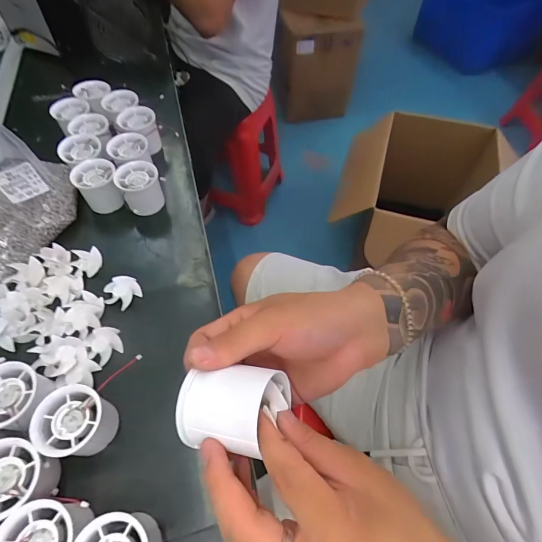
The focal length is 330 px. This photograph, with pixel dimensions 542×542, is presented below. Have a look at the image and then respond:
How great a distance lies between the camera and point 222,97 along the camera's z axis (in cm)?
103.8

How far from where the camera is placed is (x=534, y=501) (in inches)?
9.19

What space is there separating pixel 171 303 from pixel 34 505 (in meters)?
0.222

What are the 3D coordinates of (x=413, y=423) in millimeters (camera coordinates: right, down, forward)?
(159, 169, 371)

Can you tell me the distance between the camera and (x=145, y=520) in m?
0.290

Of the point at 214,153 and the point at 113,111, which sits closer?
the point at 113,111

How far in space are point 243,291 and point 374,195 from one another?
1.048 m

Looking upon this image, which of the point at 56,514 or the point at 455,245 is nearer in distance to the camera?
the point at 56,514

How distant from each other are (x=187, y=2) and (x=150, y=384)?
2.871 feet

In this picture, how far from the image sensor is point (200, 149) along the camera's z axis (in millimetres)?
1204

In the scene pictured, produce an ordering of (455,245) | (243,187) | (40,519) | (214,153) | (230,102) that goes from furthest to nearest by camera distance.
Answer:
(243,187)
(214,153)
(230,102)
(455,245)
(40,519)

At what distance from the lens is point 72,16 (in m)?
0.616

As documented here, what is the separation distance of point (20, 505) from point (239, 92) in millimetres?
1071

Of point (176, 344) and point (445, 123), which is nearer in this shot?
point (176, 344)

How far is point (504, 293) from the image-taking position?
0.860 feet

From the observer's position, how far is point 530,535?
238 millimetres

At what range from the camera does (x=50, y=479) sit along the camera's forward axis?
29.4cm

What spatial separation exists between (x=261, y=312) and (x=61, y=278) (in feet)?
0.958

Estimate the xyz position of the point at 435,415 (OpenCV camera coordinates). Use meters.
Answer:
(0.169, 0.148, 0.342)

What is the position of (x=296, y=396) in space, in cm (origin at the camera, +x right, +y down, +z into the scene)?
(2.0, 9.7, 25.7)

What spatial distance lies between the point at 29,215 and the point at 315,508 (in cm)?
45.3

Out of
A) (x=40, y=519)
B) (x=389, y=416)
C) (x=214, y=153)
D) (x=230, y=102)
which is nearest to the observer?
(x=40, y=519)

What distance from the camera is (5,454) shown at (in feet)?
0.895
